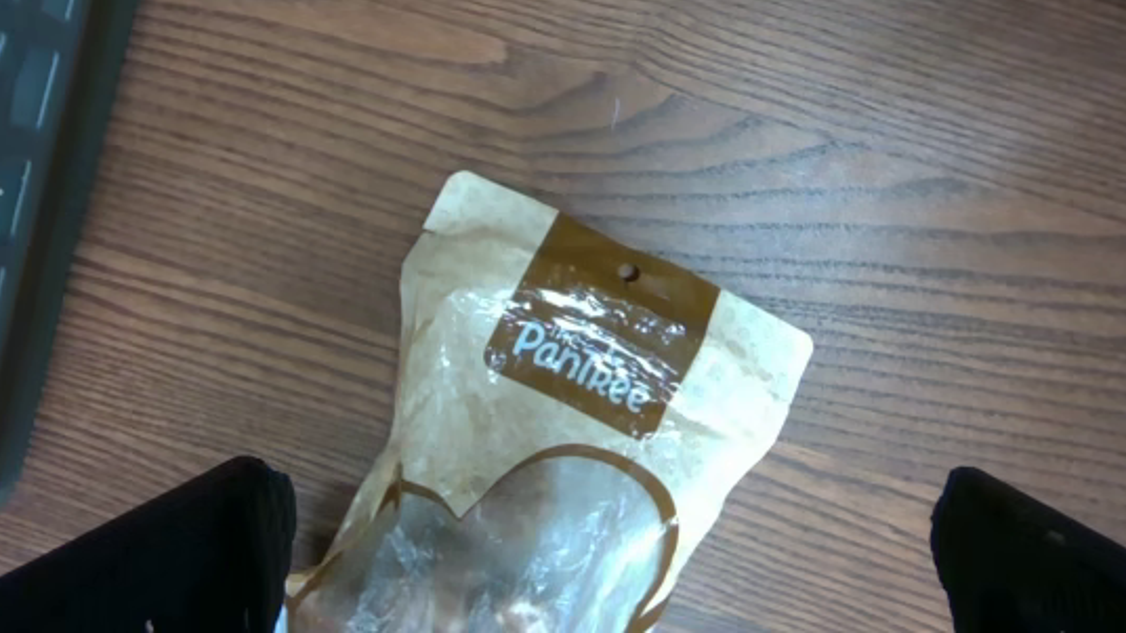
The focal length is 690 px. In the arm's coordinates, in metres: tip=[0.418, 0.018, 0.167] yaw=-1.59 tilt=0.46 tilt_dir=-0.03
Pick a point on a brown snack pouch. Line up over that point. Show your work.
Brown snack pouch: pixel (599, 377)
Spot straight below the gripper: (600, 351)
Error right in the picture ≈ 0.000 m
Error up in the picture ≈ -0.009 m
Picture right, in the arm's axes = (cos(yaw), sin(yaw)) = (cos(-1.59), sin(-1.59)) = (-0.019, -1.000)
Picture up, in the arm's axes = (-sin(yaw), cos(yaw)) = (1.000, -0.019)
Move = error right × picture right + error up × picture up = 0.000 × (-0.019, -1.000) + (-0.009) × (1.000, -0.019) = (-0.009, 0.000) m
Target = tip + move = (0.418, 0.018) + (-0.009, 0.000) = (0.409, 0.018) m
Length of the move = √((-0.009)² + 0.000²) = 0.009 m
Already lined up (within 0.02 m)? 0.009 < 0.02, so yes
